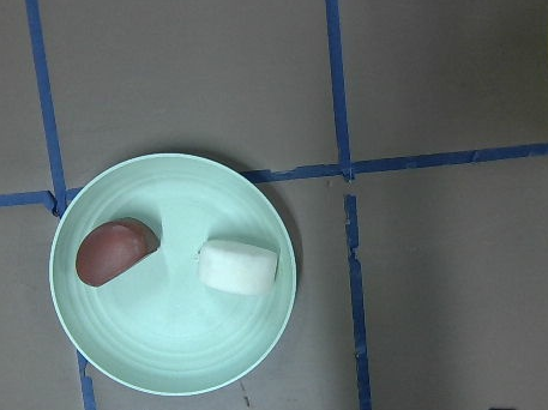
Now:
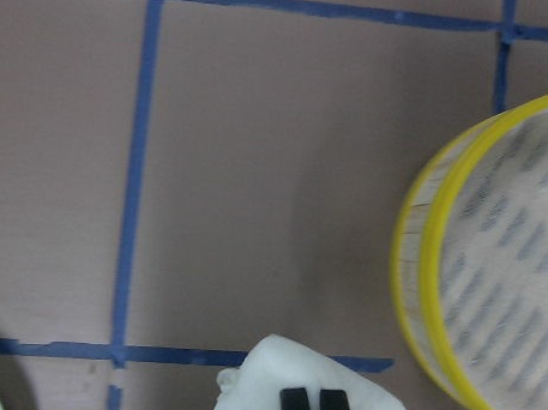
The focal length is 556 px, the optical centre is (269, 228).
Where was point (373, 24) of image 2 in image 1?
out of view
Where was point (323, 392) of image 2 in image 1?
on the gripper
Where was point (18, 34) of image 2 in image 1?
out of view
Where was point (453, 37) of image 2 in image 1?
out of view
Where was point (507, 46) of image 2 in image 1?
out of view
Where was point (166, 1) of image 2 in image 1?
out of view
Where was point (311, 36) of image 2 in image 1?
out of view
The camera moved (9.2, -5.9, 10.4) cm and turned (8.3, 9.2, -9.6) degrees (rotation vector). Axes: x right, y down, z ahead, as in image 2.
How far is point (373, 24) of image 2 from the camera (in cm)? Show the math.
Same point in image 1: out of view, so can't triangulate
Depth ≈ 38.2 cm
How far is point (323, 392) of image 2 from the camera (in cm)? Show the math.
Same point in image 1: it moves with the camera, so can't triangulate
Depth ≈ 15.7 cm
